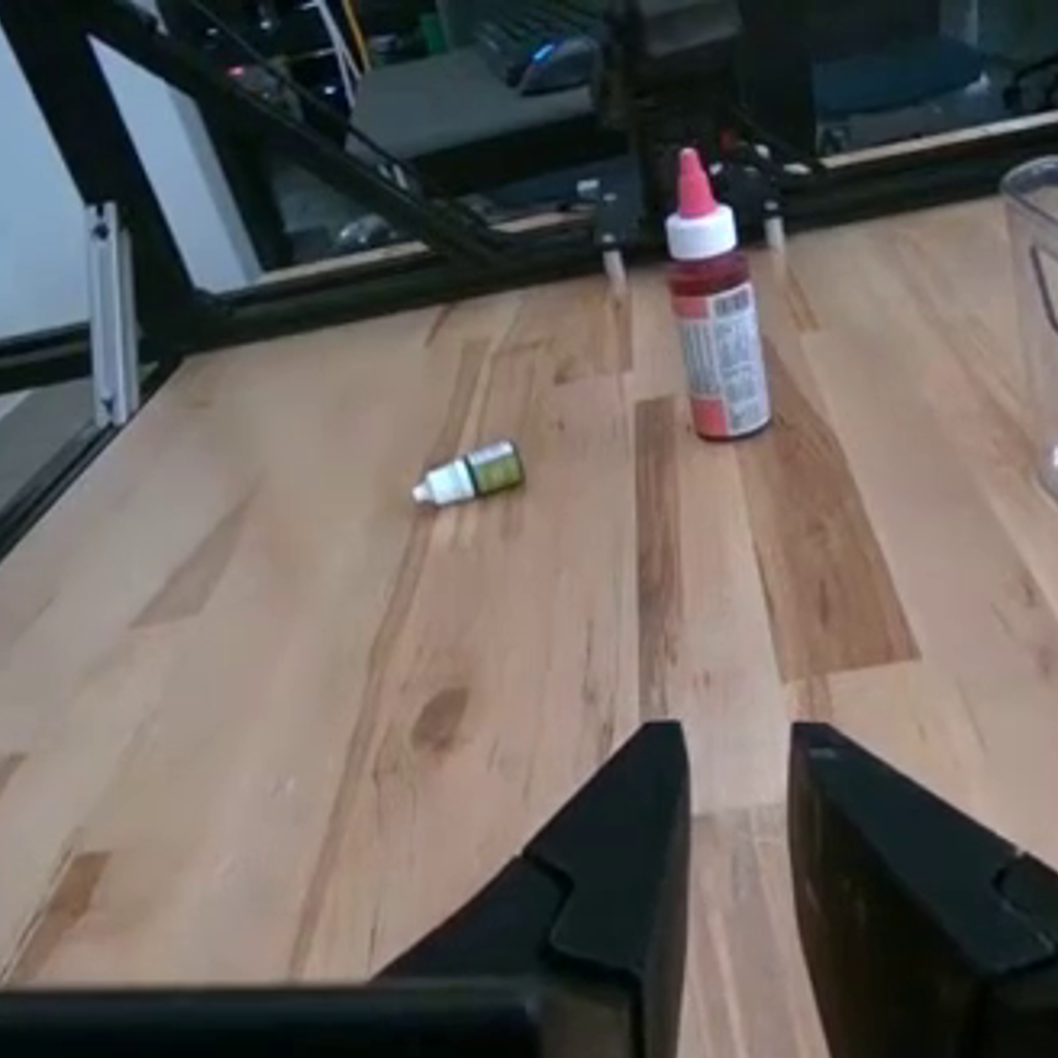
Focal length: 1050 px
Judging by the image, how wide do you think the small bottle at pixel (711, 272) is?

0.034m

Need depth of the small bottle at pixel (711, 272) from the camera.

0.427m

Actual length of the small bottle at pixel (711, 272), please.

0.119m

